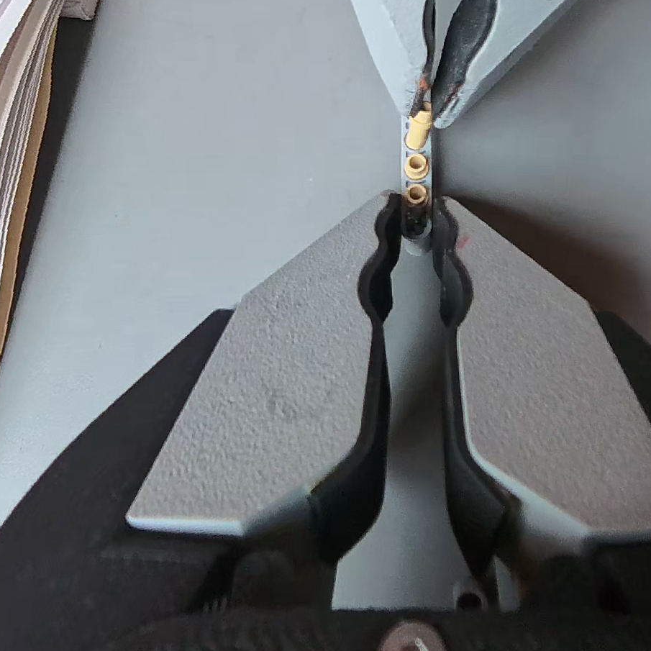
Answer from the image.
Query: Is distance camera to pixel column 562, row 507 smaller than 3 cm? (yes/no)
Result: No.
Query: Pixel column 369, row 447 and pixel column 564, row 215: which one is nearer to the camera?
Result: Pixel column 369, row 447.
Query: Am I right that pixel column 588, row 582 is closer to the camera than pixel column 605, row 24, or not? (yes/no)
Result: Yes.
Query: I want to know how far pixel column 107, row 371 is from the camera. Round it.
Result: 16 cm.
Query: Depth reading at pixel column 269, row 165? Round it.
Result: 16 cm.
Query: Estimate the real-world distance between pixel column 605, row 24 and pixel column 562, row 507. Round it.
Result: 14 cm.
